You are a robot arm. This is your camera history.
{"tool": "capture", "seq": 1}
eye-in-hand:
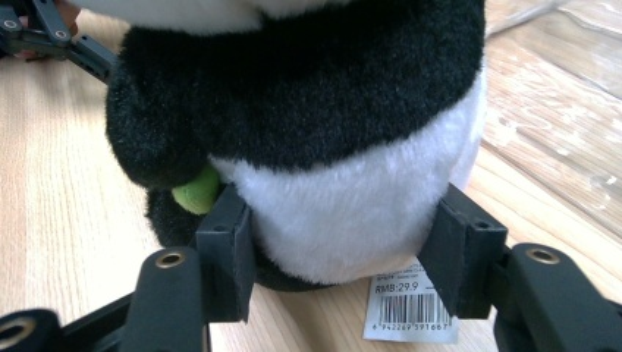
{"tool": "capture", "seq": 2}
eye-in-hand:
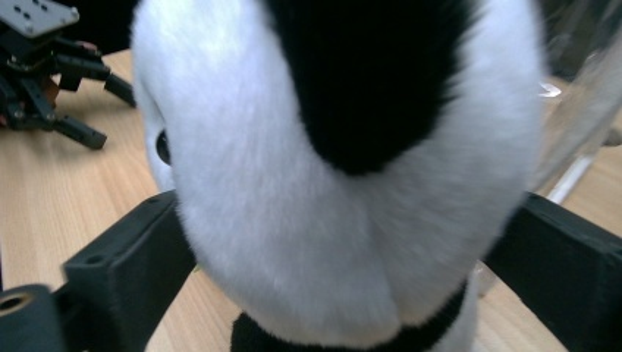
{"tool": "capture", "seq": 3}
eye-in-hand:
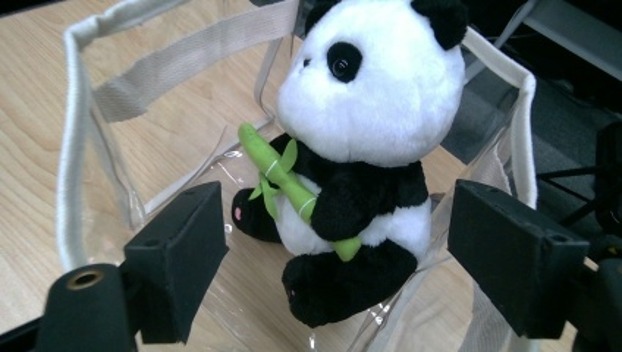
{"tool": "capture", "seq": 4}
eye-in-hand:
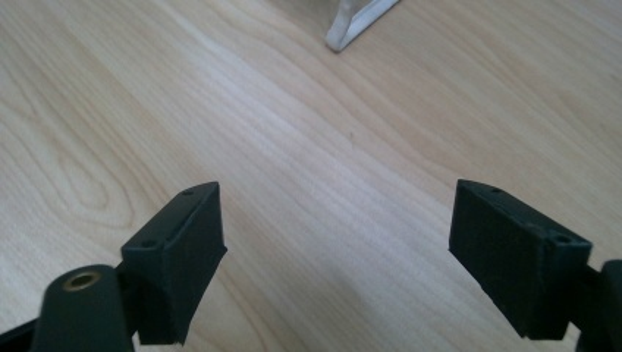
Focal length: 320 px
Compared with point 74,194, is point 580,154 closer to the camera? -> no
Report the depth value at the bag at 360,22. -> 19.6 centimetres
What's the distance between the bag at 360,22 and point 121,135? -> 14.9 centimetres
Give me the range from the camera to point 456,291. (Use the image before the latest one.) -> 32.2 centimetres
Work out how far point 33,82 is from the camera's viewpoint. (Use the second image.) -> 29.5 centimetres
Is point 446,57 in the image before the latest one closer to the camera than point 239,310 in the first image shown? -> no
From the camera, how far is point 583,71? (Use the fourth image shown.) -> 22.8 centimetres
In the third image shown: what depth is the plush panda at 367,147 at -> 18.6 centimetres
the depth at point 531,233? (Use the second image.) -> 7.1 centimetres
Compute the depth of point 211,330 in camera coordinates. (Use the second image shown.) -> 20.3 centimetres
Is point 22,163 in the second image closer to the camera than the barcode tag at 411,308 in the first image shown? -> no
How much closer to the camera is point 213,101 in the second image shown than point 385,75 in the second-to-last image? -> 10.9 centimetres
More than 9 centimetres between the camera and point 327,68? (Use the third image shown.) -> yes
